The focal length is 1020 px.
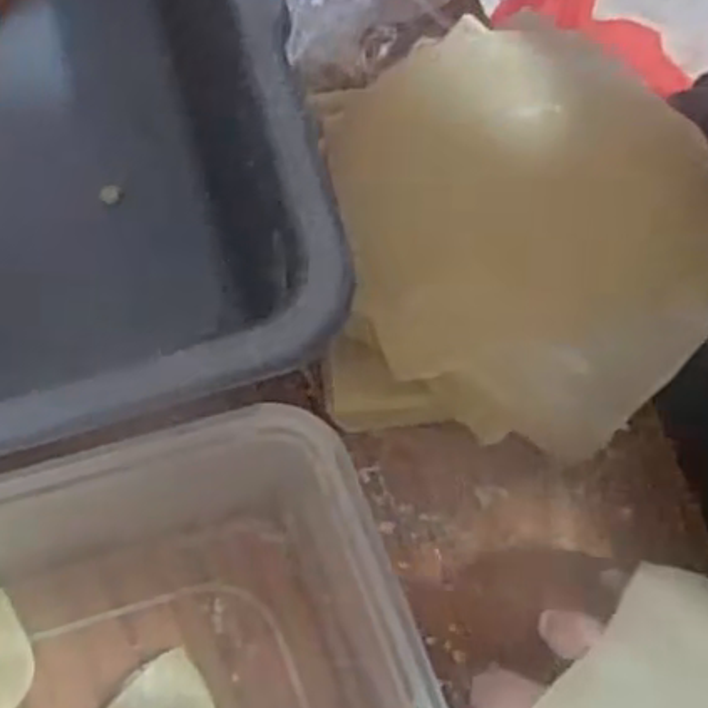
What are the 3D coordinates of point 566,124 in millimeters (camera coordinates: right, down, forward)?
(72, -79, 358)

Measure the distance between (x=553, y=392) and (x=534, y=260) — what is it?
0.143 feet

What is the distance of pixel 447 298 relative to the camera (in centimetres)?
33.6

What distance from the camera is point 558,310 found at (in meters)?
0.339

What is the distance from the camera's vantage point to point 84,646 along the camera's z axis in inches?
14.07

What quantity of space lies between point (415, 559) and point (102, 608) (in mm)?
116

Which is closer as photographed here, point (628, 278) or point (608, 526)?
point (628, 278)

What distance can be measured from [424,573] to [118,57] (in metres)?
0.229

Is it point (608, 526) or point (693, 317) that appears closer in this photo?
point (693, 317)

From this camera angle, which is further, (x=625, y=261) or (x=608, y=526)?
(x=608, y=526)

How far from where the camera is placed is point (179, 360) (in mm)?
263

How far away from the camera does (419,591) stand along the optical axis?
37.7 cm

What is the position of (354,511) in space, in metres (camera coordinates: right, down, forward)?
(-0.001, 0.039, 0.255)

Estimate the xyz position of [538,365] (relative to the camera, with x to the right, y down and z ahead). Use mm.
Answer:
(59, 4, 336)

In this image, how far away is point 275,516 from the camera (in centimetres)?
37.7

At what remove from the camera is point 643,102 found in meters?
0.368

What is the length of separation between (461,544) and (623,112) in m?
0.165

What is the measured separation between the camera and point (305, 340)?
0.885 ft

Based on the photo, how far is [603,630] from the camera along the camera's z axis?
0.300 metres

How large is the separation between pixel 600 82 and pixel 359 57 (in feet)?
0.319

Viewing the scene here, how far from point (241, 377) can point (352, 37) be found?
193 mm
